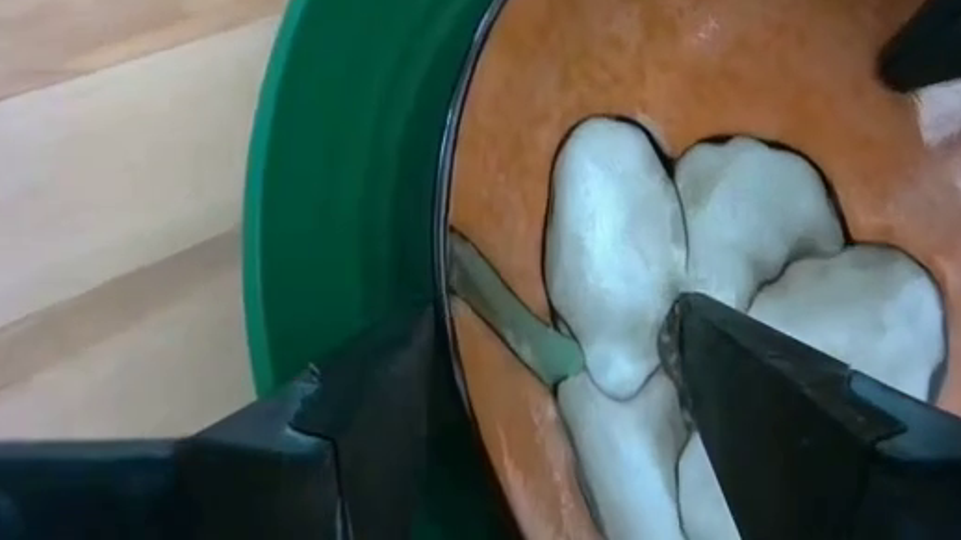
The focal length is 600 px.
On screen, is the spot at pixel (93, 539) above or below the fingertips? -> below
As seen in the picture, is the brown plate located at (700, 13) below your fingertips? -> no
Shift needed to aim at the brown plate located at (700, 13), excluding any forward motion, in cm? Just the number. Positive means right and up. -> (4.1, 5.0)
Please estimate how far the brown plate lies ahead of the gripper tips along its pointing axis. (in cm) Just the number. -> 7.1
